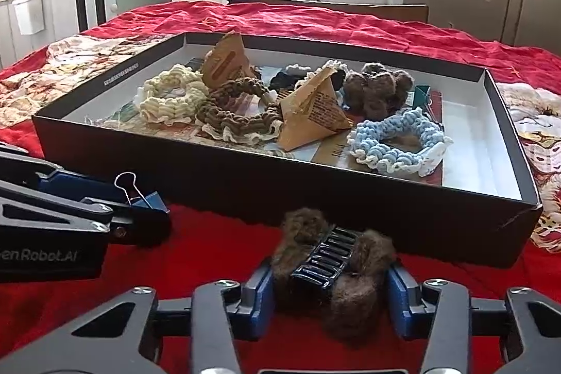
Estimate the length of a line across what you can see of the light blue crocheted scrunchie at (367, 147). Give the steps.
Real size ≈ 6.1 cm
Opposite edges: (355, 158), (445, 136)
Size in the image = √((445 - 355)² + (158 - 136)²) = 93 px
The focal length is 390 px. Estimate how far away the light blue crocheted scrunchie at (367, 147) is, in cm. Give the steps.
Distance from the camera = focal length × real size / size in the image = 390 × 6.1 / 93 = 25.6 cm
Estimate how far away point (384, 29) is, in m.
0.577
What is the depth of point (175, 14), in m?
0.600
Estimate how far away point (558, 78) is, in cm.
45.3
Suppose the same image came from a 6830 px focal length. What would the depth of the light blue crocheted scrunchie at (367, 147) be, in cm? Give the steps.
Distance from the camera = focal length × real size / size in the image = 6830 × 6.1 / 93 = 448.0 cm
